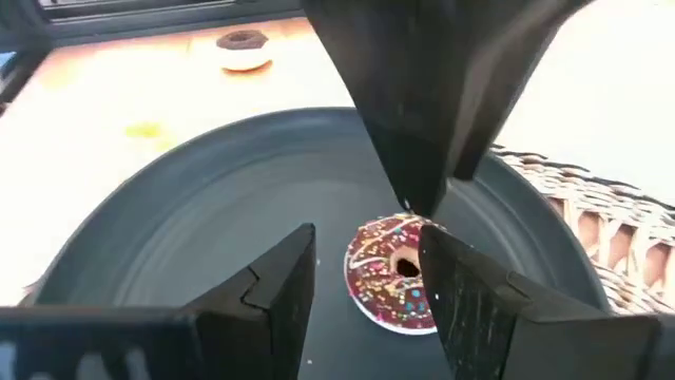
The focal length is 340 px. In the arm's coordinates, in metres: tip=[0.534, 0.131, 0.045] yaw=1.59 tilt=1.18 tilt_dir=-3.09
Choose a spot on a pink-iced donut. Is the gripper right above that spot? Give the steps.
Pink-iced donut: pixel (383, 276)
Where the gripper would land: (369, 278)
Error right in the picture ≈ 0.005 m
Error up in the picture ≈ 0.001 m
Picture right, in the arm's axes = (cos(yaw), sin(yaw)) = (cos(1.59), sin(1.59)) = (-0.019, 1.000)
Picture up, in the arm's axes = (-sin(yaw), cos(yaw)) = (-1.000, -0.019)
Move = error right × picture right + error up × picture up = 0.005 × (-0.019, 1.000) + 0.001 × (-1.000, -0.019) = (-0.001, 0.005) m
Goal = tip + move = (0.534, 0.131) + (-0.001, 0.005) = (0.533, 0.136) m
Length of the move = √((-0.001)² + 0.005²) = 0.005 m
Lined up (within 0.02 m)? 0.005 < 0.02, so yes
